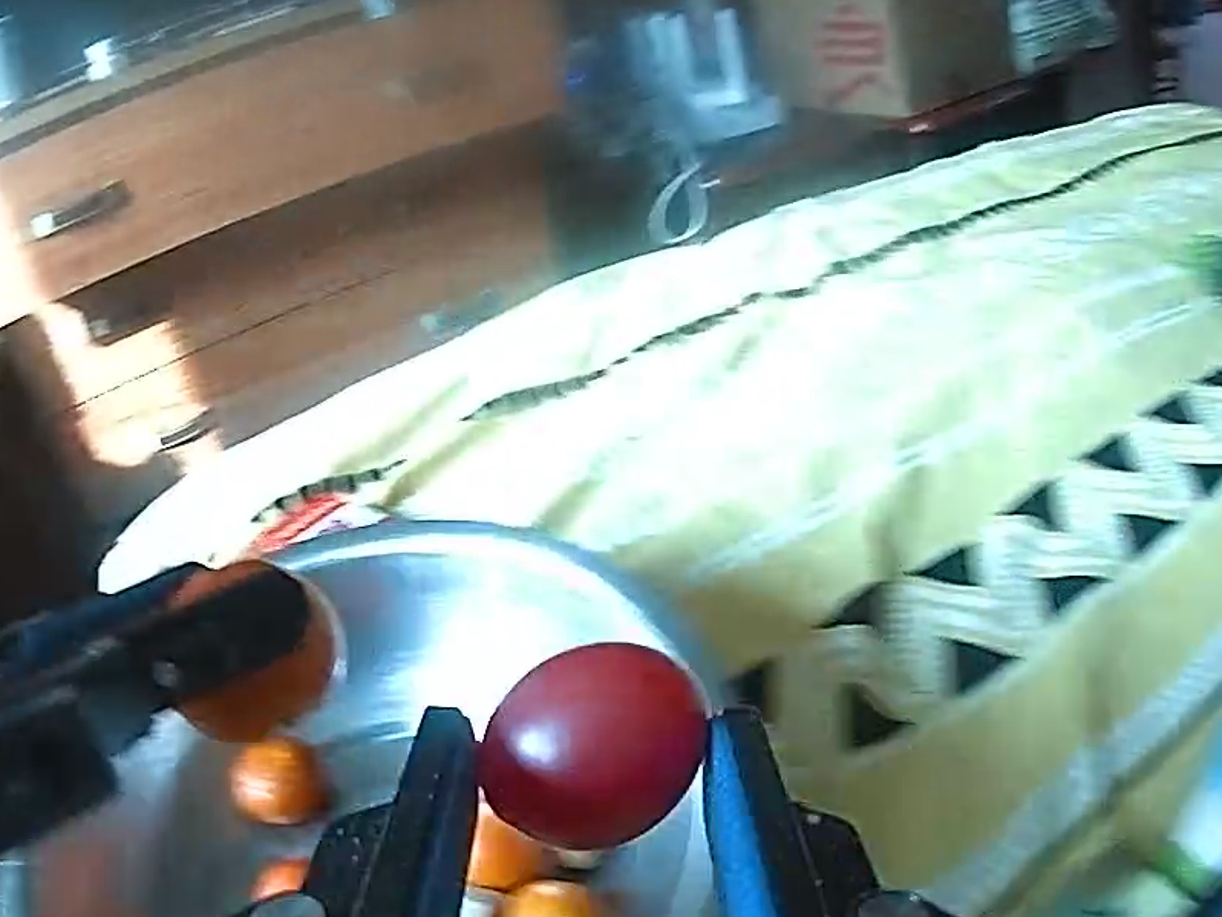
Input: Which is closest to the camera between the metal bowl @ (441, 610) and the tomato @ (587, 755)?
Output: The tomato.
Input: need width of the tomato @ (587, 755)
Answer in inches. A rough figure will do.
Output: 1 in.
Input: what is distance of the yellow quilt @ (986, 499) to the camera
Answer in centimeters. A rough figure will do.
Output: 50 cm.
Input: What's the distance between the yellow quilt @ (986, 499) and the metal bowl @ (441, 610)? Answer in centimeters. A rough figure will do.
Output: 31 cm.
